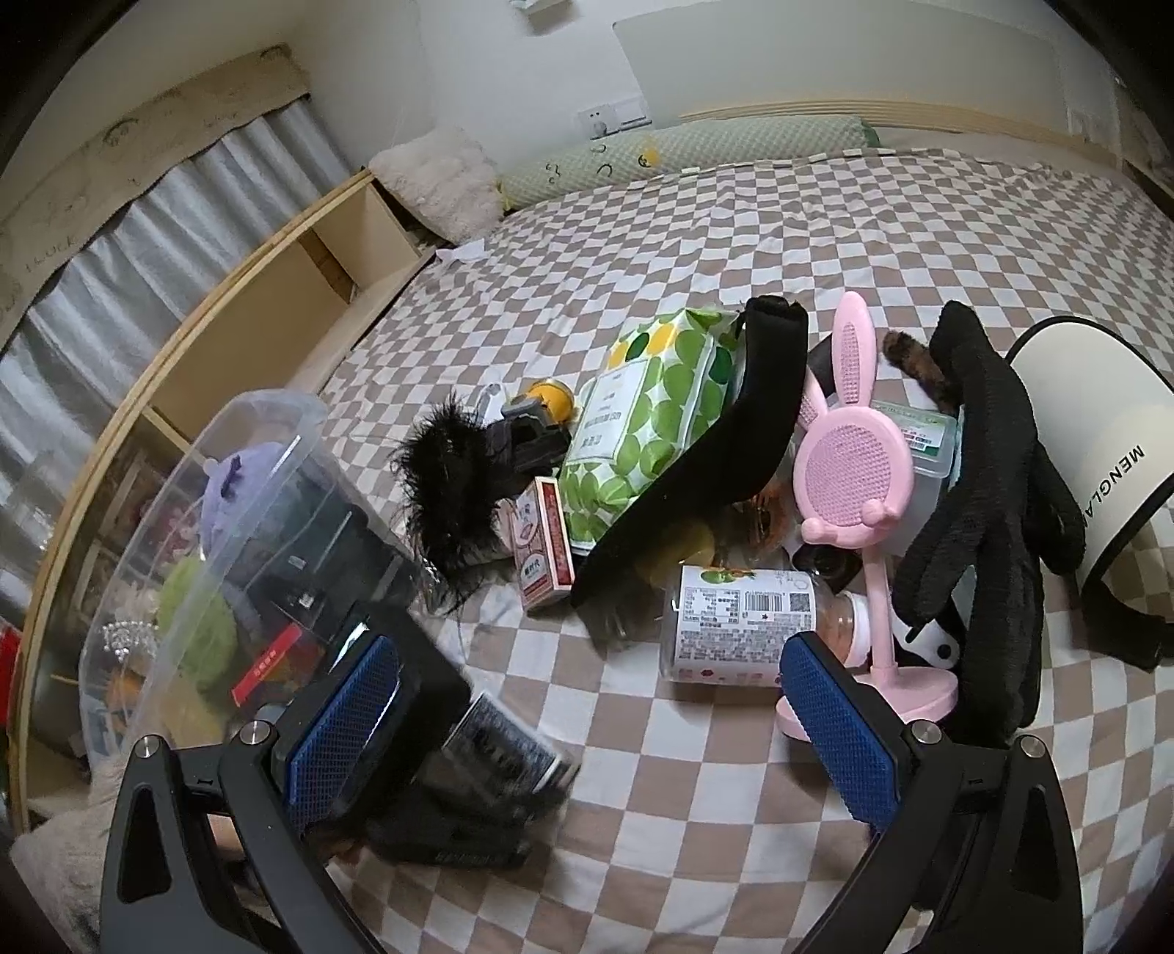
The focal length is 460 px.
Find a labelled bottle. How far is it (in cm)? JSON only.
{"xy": [742, 624], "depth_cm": 20.8}
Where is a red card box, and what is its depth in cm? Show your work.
Location: (544, 547)
Edge pixels: (529, 485), (550, 603)
Span in pixels = sqrt((550 - 529)^2 + (603 - 485)^2) = 120 px
True span ≈ 9.2 cm
Depth = focal length * true span / span in pixels = 460 * 9.2 / 120 = 35.3 cm
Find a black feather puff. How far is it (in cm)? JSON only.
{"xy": [448, 485], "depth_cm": 37.4}
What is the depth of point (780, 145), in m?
0.650
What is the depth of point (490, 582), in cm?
37.3
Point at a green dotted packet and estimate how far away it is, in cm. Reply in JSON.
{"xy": [646, 412], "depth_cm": 26.3}
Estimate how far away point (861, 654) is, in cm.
20.2
